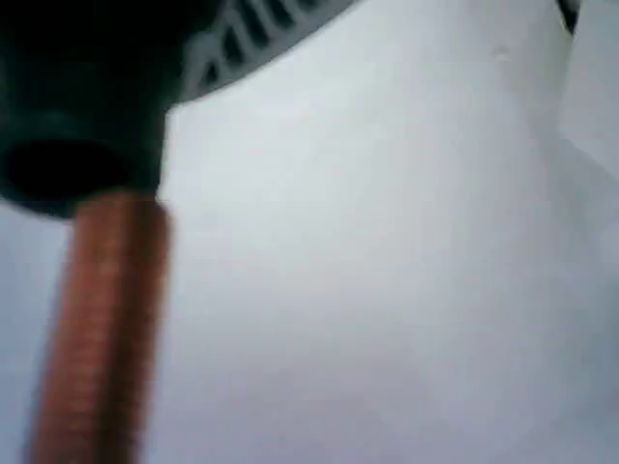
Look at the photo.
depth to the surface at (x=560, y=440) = 192 millimetres
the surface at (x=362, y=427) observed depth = 202 millimetres
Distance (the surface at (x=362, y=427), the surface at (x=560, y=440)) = 86 millimetres
